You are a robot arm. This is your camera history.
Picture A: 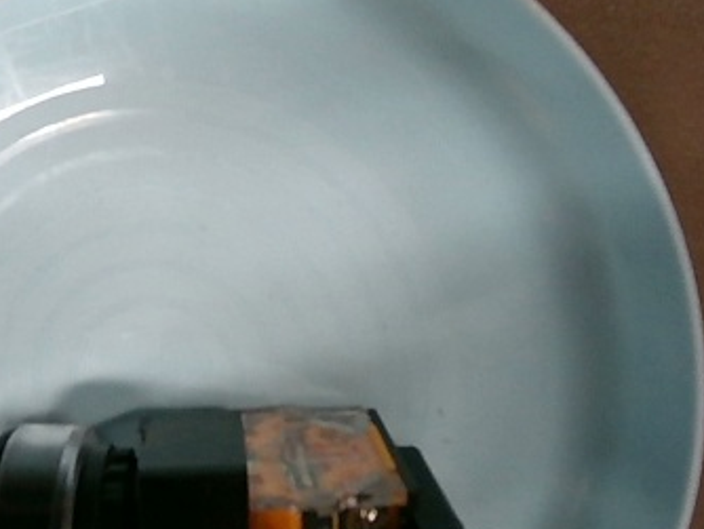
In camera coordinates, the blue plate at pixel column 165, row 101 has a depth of 5.4 in.
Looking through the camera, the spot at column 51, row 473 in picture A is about 4.9 in away.
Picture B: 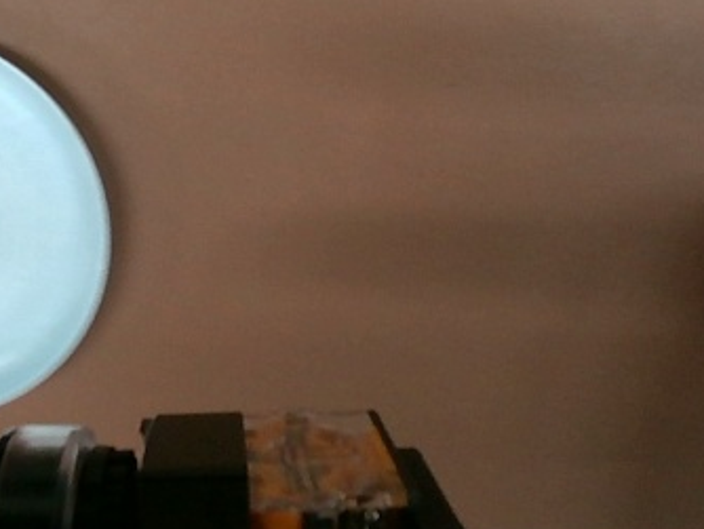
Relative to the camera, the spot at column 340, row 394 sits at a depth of 16.4 in.
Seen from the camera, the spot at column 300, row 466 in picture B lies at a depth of 5.2 in.
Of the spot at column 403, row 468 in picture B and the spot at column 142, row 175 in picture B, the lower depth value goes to the spot at column 403, row 468 in picture B.
